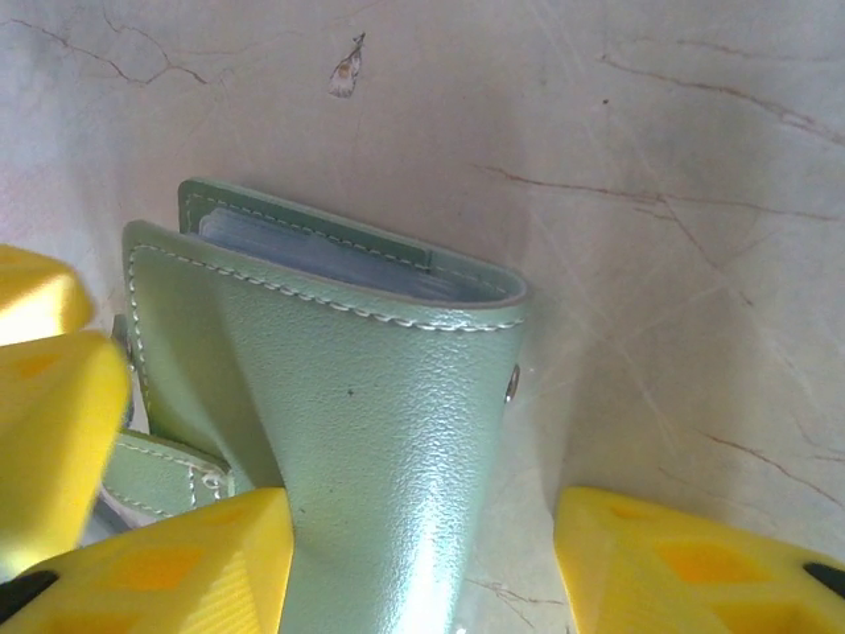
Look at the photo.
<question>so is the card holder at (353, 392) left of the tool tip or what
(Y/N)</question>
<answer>Y</answer>
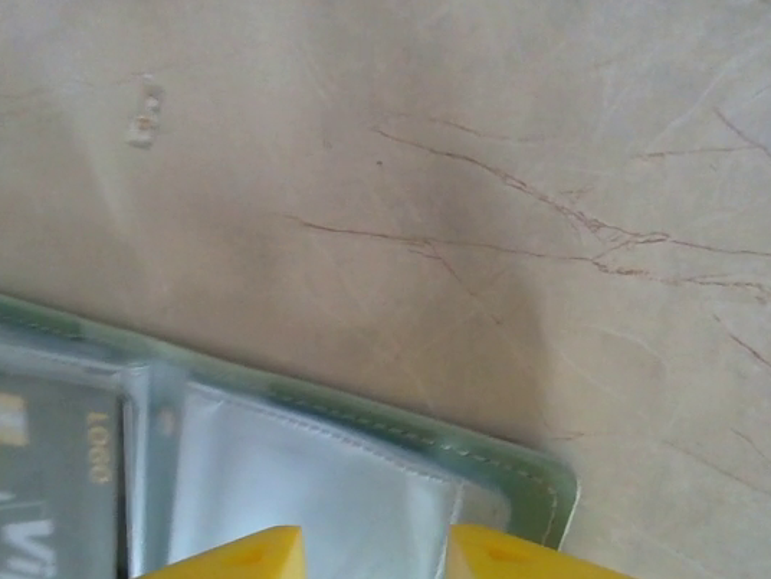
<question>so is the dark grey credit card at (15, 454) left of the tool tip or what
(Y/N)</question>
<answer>Y</answer>
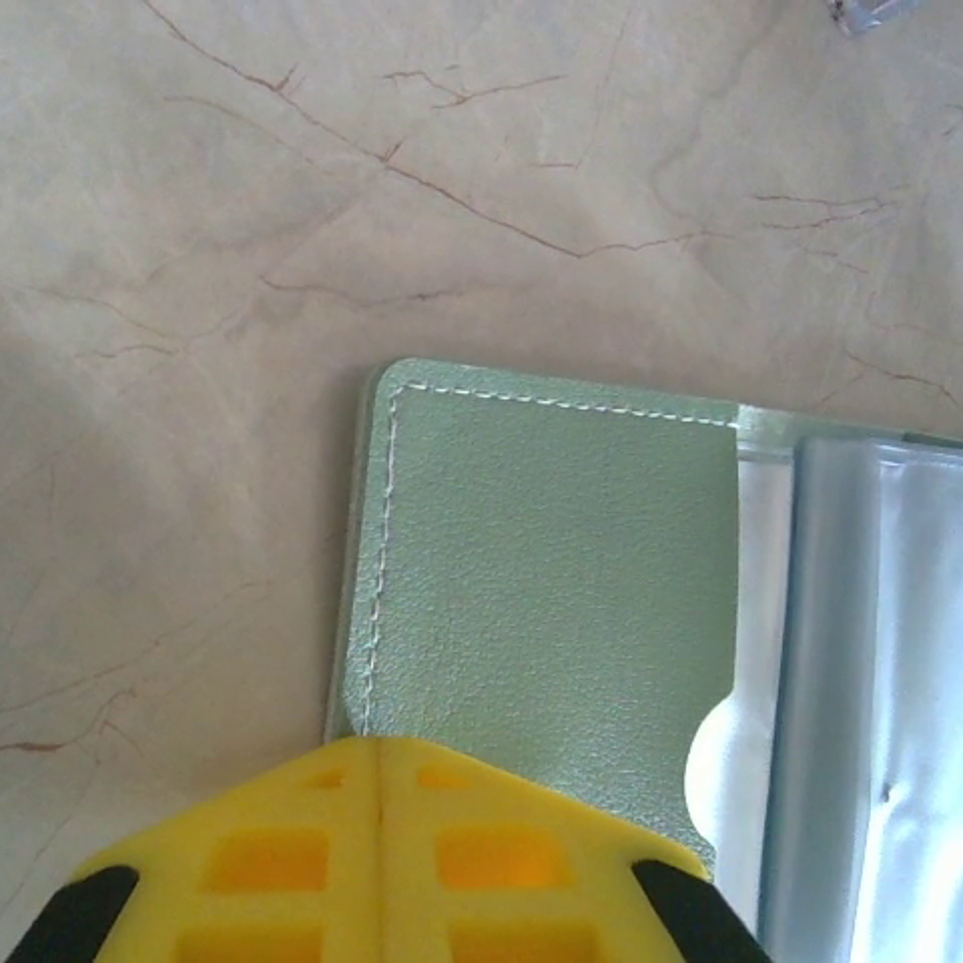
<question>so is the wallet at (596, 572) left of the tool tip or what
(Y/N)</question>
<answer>N</answer>
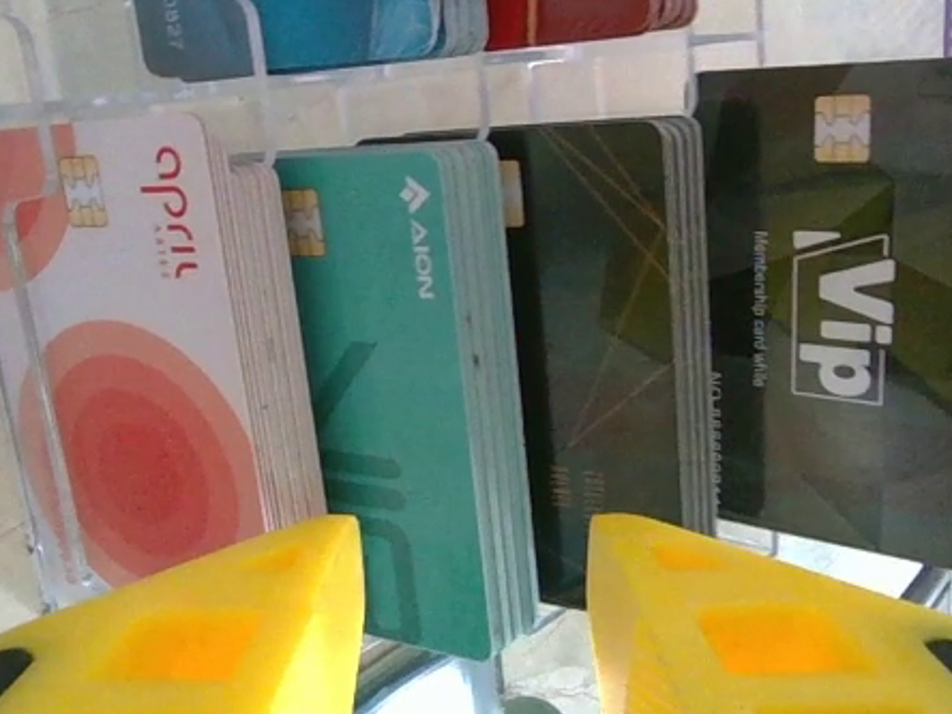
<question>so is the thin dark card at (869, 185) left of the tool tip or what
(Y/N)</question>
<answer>N</answer>
